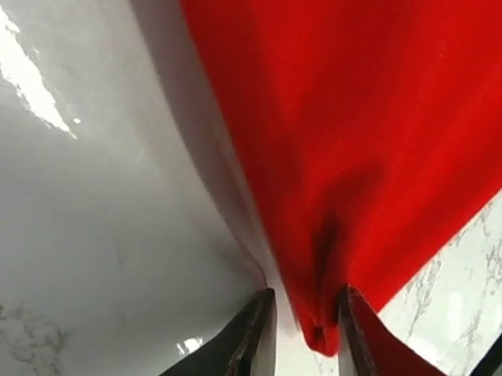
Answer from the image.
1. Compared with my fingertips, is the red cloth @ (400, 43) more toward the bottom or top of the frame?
top
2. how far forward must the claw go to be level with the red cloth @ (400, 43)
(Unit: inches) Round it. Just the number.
2
